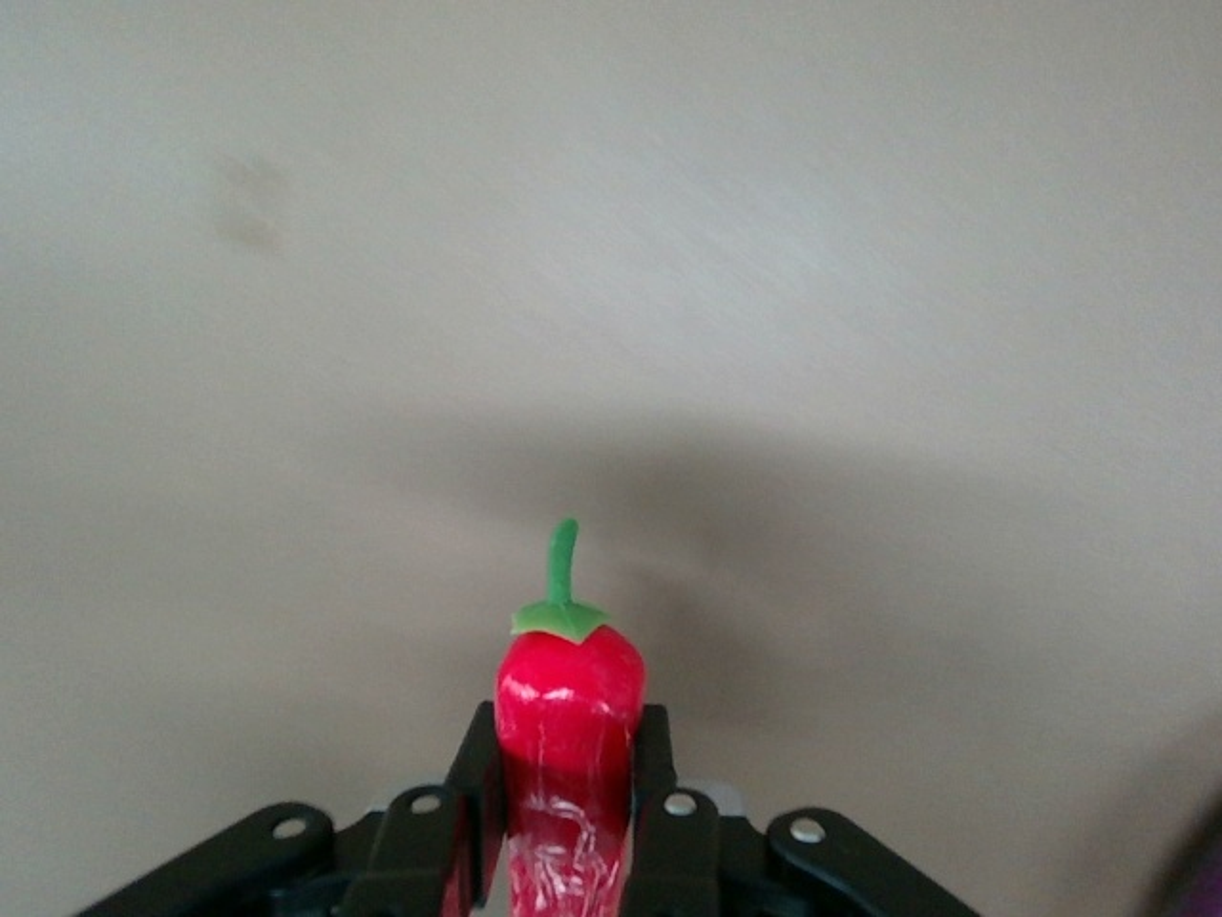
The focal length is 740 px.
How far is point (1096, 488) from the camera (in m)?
0.229
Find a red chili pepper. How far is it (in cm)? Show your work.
Location: (569, 679)
Endpoints: (495, 718), (638, 718)
Size in pixels = 638 − 495 = 143 px
Physical size ≈ 2.8 cm
Depth = focal length × physical size ÷ size in pixels = 740 × 2.8 ÷ 143 = 14.5 cm
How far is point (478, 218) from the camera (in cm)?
23.7
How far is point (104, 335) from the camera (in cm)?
25.7
